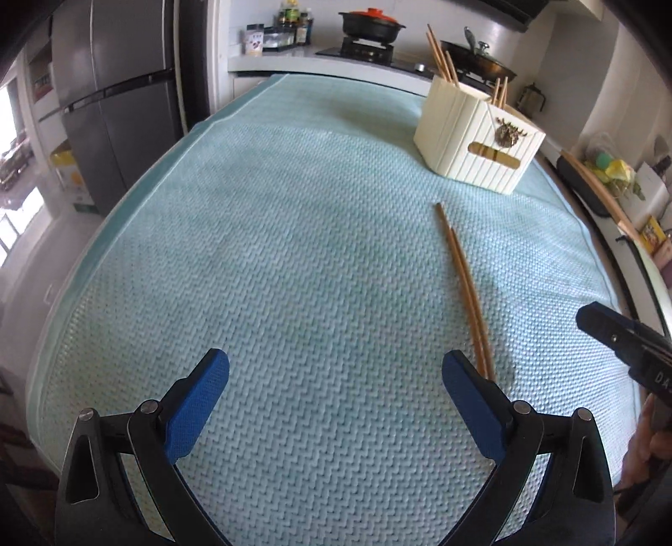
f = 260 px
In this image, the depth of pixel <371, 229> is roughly 23.6 cm.
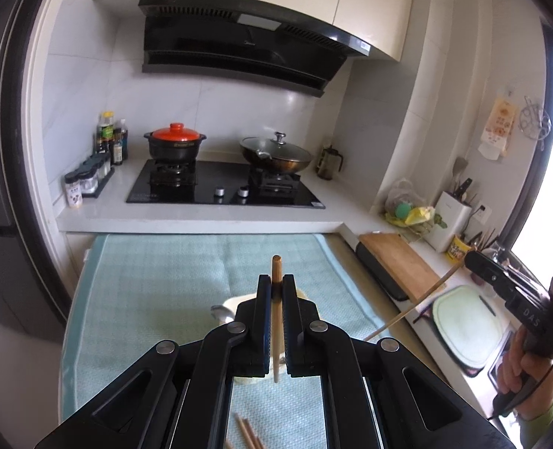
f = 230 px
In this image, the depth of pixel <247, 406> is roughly 32.3 cm.
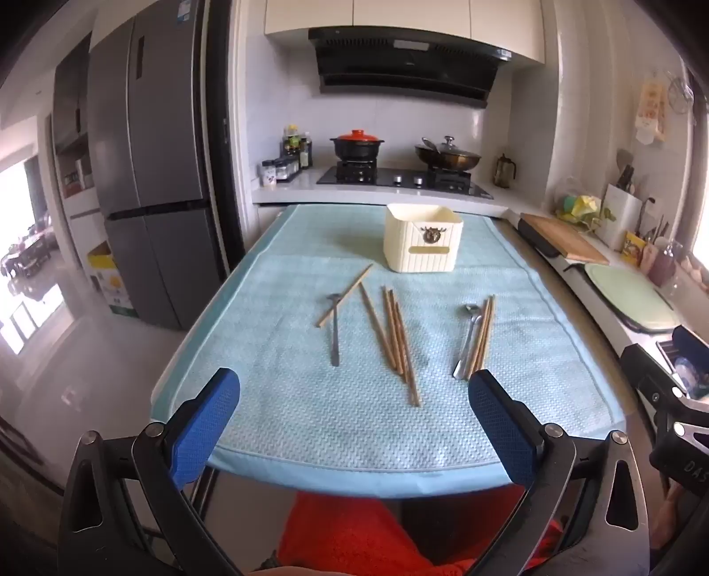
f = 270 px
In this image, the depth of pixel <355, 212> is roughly 93.7 cm.
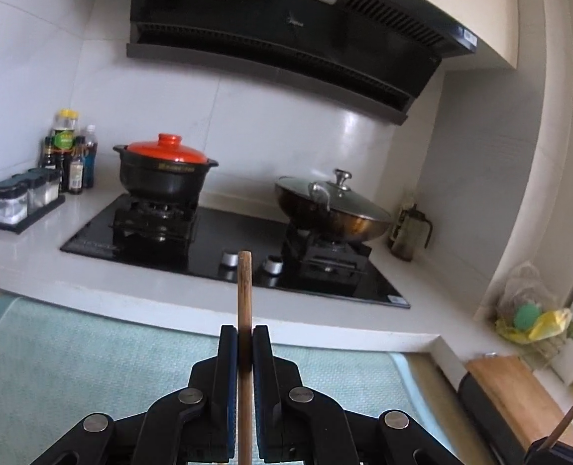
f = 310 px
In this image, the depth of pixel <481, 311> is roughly 73.2 cm.
